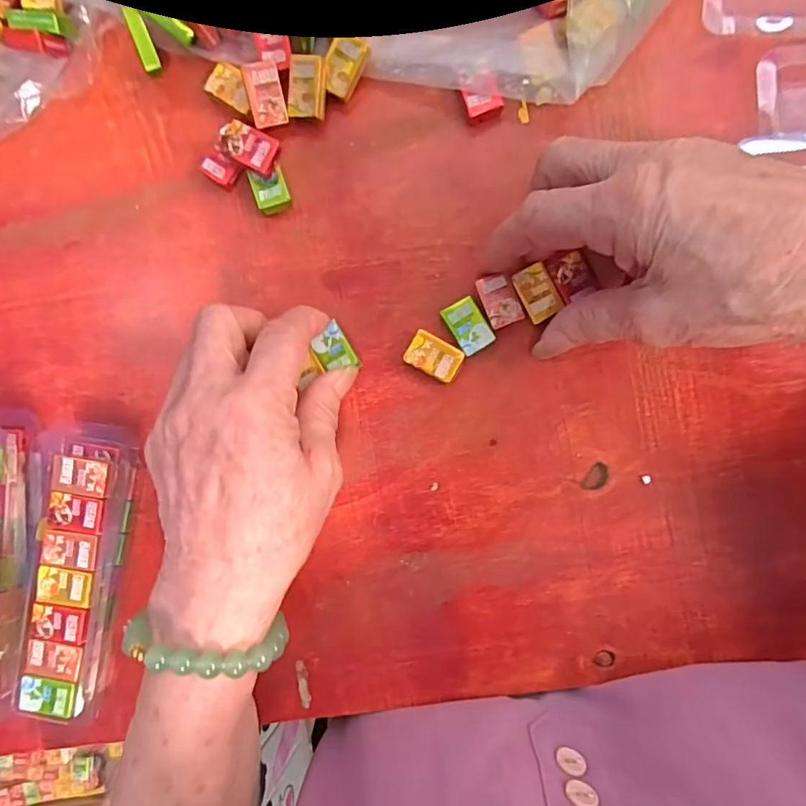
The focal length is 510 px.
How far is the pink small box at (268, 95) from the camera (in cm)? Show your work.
Edge pixels: (257, 61), (274, 127)
Physical span ≈ 3.3 cm
Span in the image = sqrt((274 - 257)^2 + (127 - 61)^2) = 68 px
Depth = focal length * physical span / span in the image = 510 * 3.3 / 68 = 24.8 cm
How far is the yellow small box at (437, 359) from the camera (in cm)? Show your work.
Edge pixels: (409, 343), (458, 370)
Physical span ≈ 2.7 cm
Span in the image = sqrt((458 - 409)^2 + (370 - 343)^2) = 56 px
Depth = focal length * physical span / span in the image = 510 * 2.7 / 56 = 24.6 cm
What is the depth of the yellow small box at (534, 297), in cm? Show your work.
Edge pixels: (524, 268), (550, 317)
Physical span ≈ 2.6 cm
Span in the image = sqrt((550 - 524)^2 + (317 - 268)^2) = 55 px
Depth = focal length * physical span / span in the image = 510 * 2.6 / 55 = 24.1 cm
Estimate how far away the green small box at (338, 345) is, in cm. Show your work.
Edge pixels: (329, 321), (358, 368)
Physical span ≈ 2.7 cm
Span in the image = sqrt((358 - 329)^2 + (368 - 321)^2) = 55 px
Depth = focal length * physical span / span in the image = 510 * 2.7 / 55 = 25.0 cm
